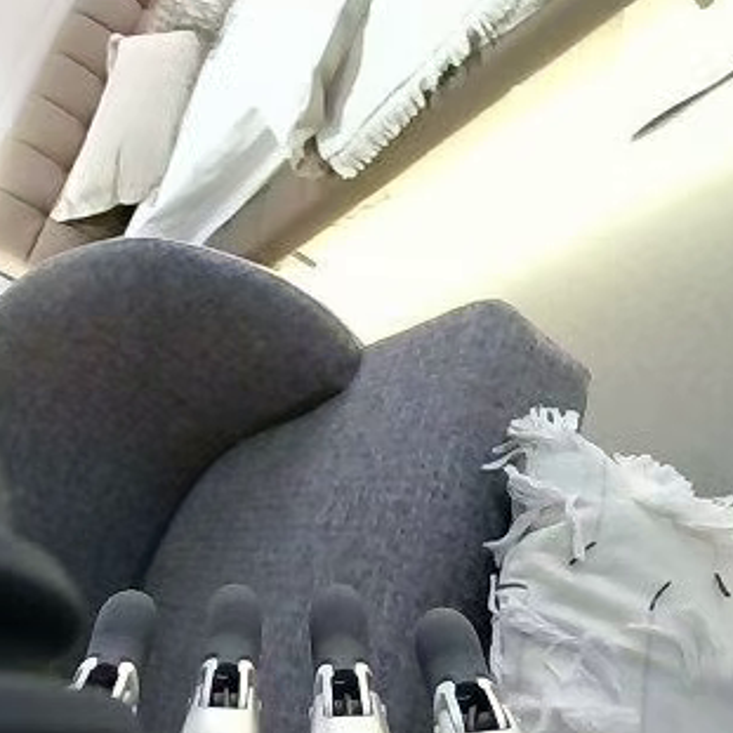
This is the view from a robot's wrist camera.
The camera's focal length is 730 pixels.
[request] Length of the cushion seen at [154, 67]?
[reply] Estimated 0.54 metres.
